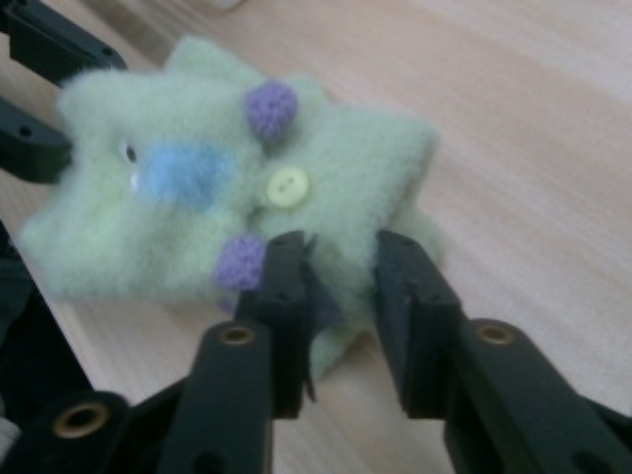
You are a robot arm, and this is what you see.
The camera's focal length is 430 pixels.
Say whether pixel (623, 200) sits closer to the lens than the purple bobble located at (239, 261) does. No
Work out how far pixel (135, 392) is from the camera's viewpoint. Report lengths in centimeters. 14 cm
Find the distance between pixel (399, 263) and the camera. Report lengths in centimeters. 8 cm
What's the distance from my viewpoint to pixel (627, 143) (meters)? 0.14 m
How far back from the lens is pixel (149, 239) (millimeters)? 119 mm
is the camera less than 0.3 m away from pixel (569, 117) Yes
